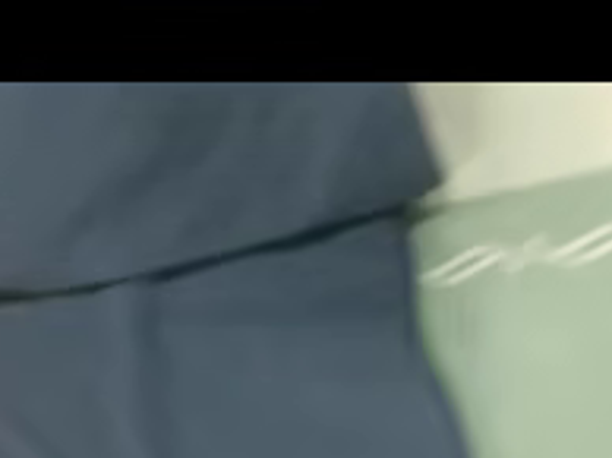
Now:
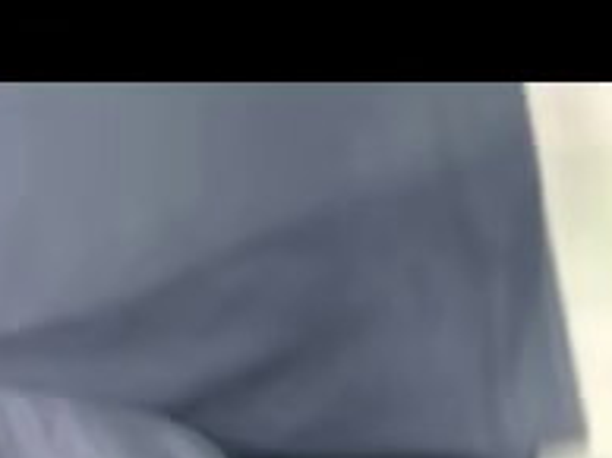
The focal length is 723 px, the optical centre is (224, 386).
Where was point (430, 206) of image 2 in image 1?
out of view
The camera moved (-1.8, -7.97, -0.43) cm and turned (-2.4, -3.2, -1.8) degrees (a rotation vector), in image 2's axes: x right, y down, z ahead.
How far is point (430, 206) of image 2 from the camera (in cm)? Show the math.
Same point in image 1: out of view, so can't triangulate
Depth ≈ 21.3 cm
